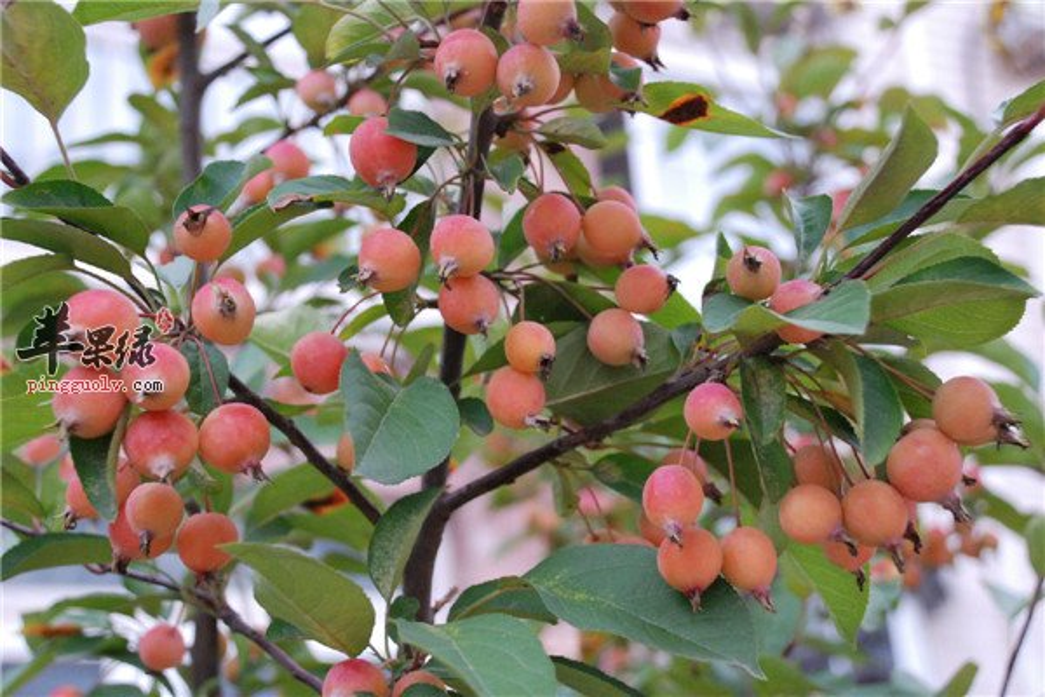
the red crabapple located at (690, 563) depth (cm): 57.9
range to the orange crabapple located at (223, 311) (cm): 59.5
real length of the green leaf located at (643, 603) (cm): 7.7
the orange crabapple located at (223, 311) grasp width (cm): 2.1
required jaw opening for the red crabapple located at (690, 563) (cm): 2.1
